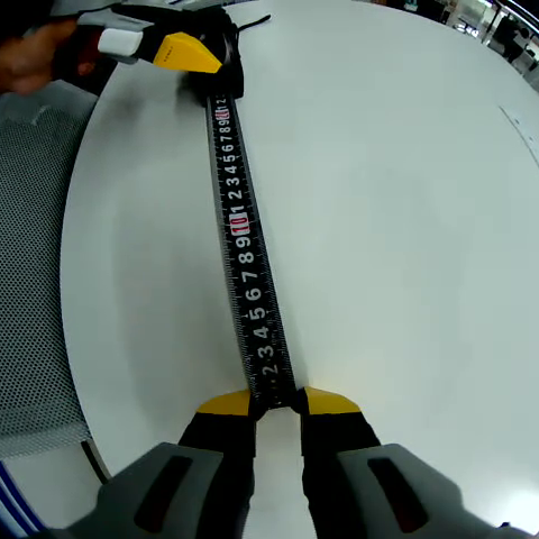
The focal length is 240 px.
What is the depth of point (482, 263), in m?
0.131
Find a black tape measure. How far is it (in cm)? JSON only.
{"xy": [250, 286], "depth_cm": 12.1}
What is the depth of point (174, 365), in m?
0.131
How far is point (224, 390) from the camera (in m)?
0.127
